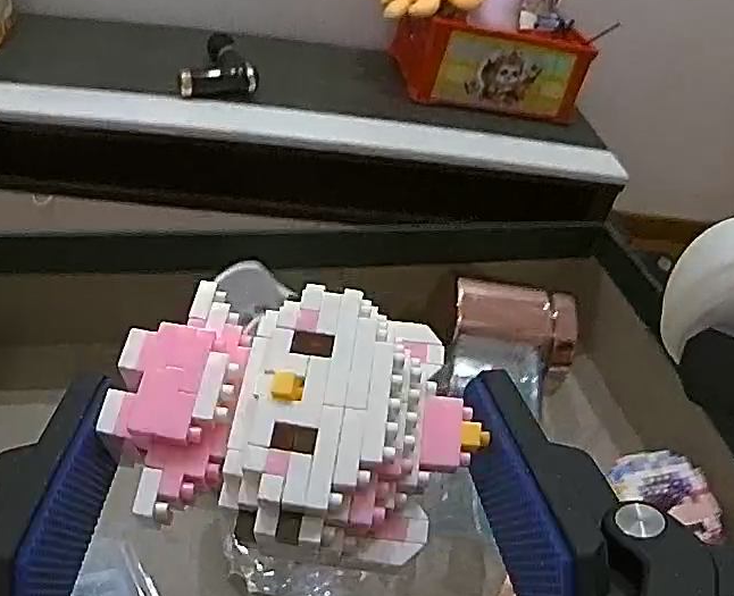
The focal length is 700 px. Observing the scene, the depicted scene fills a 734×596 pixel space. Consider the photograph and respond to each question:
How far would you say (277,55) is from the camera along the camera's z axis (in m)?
1.169

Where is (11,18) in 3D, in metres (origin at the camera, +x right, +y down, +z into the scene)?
(-0.626, -0.486, 1.056)

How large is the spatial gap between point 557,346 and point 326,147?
78.5cm

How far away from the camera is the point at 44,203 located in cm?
98.2

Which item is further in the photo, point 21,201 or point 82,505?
point 21,201

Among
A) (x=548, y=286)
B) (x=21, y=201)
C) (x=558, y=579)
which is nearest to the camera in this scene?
(x=558, y=579)

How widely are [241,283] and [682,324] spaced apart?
135mm

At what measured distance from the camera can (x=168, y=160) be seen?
0.973m

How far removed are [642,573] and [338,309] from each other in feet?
0.192

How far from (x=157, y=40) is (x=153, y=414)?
1.166 metres

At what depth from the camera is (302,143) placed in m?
0.989

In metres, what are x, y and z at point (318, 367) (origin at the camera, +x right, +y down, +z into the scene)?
(-0.007, 0.010, 0.100)

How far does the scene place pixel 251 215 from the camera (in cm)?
105.0

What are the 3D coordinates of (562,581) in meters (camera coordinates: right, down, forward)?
(0.023, 0.033, 0.075)

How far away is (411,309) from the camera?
0.287 metres

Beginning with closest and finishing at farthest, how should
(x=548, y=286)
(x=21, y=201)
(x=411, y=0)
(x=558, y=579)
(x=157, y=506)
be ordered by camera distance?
(x=558, y=579) → (x=157, y=506) → (x=548, y=286) → (x=21, y=201) → (x=411, y=0)

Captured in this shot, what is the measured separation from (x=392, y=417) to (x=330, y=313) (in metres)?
0.018

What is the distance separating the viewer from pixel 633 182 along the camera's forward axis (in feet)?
5.448

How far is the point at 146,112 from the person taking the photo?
0.933 meters

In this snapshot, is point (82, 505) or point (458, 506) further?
point (458, 506)

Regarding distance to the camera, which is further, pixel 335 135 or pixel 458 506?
pixel 335 135

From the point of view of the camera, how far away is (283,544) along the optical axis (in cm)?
9.3

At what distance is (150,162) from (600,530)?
38.57 inches
